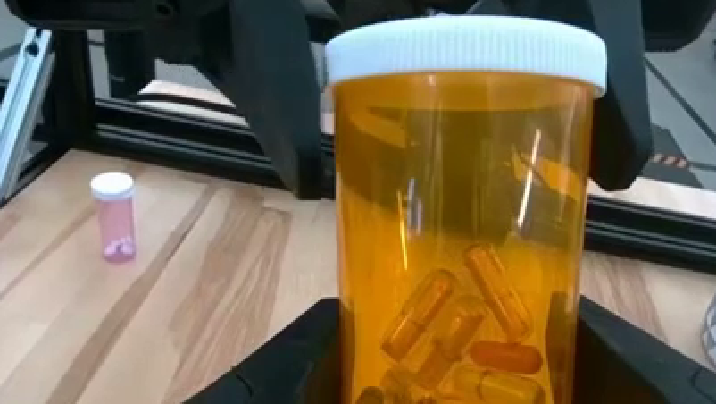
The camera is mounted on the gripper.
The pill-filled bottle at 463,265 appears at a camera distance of 0.08 m.
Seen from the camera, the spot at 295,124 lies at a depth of 0.09 m.
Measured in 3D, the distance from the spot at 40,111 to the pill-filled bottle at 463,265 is 0.55 m.
